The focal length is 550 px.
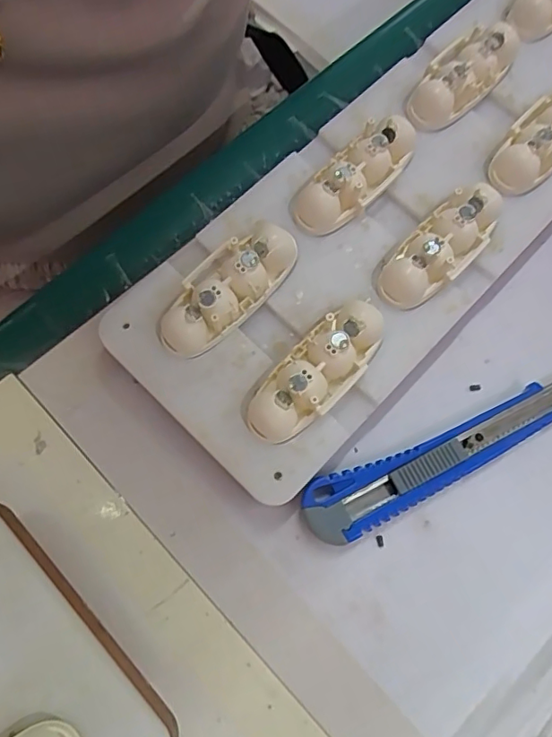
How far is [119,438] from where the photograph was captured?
0.703ft

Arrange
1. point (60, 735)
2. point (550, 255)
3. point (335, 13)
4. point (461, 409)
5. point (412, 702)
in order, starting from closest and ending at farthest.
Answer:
1. point (60, 735)
2. point (412, 702)
3. point (461, 409)
4. point (550, 255)
5. point (335, 13)

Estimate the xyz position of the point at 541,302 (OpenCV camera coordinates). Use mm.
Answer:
(117, -29, 240)

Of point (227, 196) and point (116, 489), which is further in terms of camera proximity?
point (227, 196)

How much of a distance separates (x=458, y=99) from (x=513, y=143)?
30 mm

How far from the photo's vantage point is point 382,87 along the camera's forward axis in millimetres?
245

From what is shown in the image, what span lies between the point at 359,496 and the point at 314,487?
0.017 metres

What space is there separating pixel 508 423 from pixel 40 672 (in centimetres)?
18.1

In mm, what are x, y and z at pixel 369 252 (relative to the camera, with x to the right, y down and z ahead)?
(38, -47, 224)

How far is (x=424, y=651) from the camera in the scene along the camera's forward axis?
0.198 meters

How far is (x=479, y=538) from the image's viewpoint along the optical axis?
21.1cm

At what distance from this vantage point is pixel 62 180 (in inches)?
11.56

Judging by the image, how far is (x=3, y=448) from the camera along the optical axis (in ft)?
0.693

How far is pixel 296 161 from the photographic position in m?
0.233

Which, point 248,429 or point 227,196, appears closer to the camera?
point 248,429

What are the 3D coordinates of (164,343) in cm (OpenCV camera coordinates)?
(-4.2, -0.9, 20.8)

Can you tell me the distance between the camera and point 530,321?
0.779ft

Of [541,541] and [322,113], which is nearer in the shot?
[541,541]

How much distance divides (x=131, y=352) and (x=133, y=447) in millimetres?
37

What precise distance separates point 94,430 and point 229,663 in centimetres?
9.9

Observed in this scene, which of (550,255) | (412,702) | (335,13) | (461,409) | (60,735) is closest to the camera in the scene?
(60,735)

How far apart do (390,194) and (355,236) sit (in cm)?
2.7

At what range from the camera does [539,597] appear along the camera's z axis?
0.667 feet
